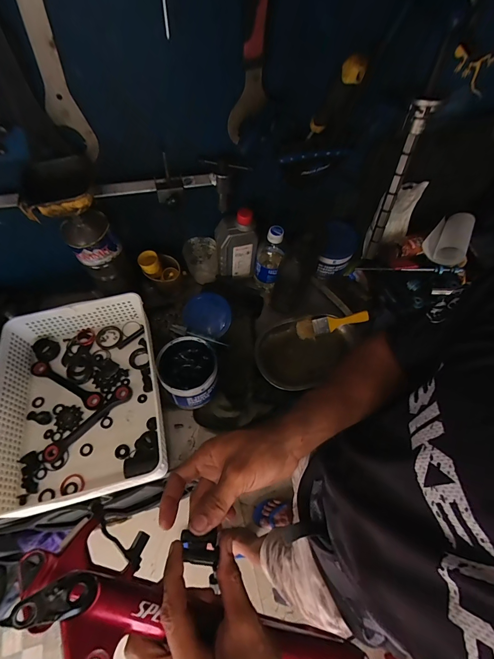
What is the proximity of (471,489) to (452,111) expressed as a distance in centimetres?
58.4

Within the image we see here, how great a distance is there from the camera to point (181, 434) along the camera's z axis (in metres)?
0.56

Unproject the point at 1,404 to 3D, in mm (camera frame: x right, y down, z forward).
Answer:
(-391, 119, 499)

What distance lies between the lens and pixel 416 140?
0.51 metres

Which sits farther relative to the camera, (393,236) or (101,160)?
(393,236)

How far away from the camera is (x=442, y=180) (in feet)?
2.12

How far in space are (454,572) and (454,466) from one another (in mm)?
69

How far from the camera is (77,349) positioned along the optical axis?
61.6cm

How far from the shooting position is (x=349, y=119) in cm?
48.1

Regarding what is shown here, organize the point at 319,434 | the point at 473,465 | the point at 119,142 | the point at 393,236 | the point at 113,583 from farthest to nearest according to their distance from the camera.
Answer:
the point at 393,236 → the point at 119,142 → the point at 319,434 → the point at 113,583 → the point at 473,465

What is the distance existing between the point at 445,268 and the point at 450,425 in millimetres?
565

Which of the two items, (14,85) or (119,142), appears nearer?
(14,85)

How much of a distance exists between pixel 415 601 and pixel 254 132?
0.58m

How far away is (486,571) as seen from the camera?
0.653 ft

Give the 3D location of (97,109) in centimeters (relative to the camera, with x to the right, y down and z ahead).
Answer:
(-20.3, -30.0, 42.6)

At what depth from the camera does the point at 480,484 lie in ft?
0.67

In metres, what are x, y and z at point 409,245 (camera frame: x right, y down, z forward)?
(0.349, -0.180, 0.675)

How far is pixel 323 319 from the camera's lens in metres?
0.66

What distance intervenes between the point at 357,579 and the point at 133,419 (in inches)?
15.54

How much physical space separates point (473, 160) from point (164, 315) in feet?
2.30

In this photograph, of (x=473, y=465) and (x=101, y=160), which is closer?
(x=473, y=465)

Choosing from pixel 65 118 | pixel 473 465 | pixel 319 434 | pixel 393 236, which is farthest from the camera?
pixel 393 236

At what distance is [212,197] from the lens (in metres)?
0.56
